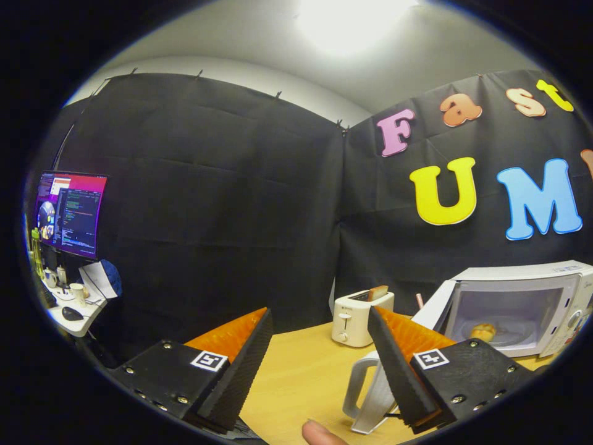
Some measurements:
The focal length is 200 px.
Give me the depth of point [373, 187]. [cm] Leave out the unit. 98.0
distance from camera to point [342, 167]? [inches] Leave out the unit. 47.1
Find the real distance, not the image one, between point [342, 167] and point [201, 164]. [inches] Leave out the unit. 32.2
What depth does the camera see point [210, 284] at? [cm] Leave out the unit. 75.1
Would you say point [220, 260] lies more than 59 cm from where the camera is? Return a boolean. True
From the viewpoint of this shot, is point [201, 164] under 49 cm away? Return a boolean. False
